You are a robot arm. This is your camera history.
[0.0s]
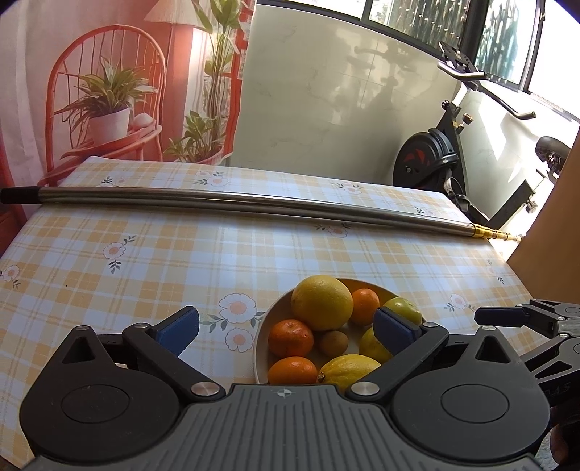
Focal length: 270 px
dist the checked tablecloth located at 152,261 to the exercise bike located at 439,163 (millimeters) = 1229
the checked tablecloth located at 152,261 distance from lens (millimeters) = 295
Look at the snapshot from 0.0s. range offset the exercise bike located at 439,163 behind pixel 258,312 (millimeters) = 794
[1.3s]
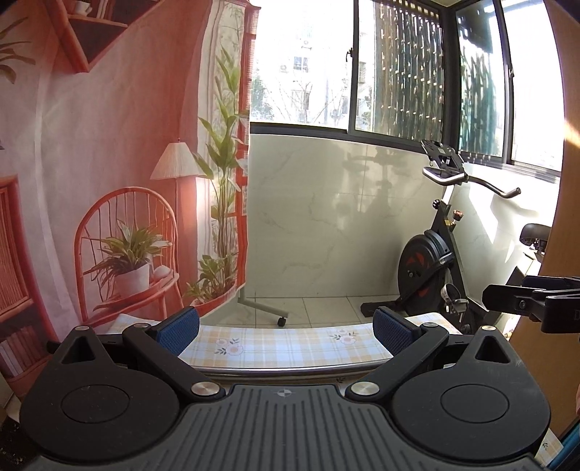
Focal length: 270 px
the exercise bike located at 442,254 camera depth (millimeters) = 1168
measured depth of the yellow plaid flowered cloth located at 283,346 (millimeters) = 582
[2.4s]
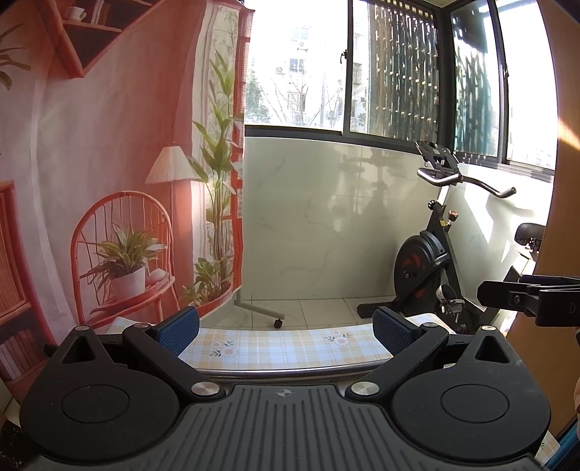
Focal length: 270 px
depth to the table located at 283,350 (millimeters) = 579
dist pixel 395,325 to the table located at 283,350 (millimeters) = 512
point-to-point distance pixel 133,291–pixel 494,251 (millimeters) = 1583
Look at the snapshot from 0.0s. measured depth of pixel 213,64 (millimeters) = 834
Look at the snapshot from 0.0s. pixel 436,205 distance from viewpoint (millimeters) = 574
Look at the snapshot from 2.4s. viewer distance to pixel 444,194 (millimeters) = 1151
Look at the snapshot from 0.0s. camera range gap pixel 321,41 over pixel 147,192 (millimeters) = 721
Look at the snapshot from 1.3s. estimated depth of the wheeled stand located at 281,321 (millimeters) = 1427
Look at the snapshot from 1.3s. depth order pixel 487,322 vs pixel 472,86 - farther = pixel 472,86
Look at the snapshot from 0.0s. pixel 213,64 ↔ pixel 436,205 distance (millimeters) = 901
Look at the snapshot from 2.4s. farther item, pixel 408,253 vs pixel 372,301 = pixel 372,301
